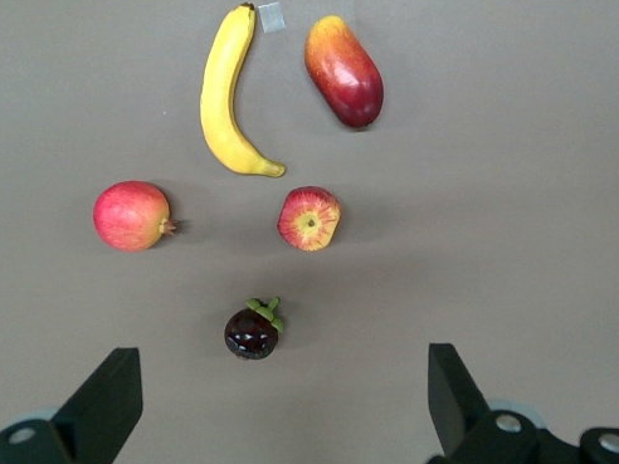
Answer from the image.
Input: A mislabeled point sits on the long yellow banana at (229, 145) although it was supposed to mark the fruit group at (131, 211). Is the mistake an offset to the right or left?
Options: right | left
Output: right
Input: When the long yellow banana at (229, 145) is spotted before the fruit group at (131, 211) during a straight side-to-side glance across the photo, toward which side, left or right, is the glance moving?
Options: left | right
Output: left
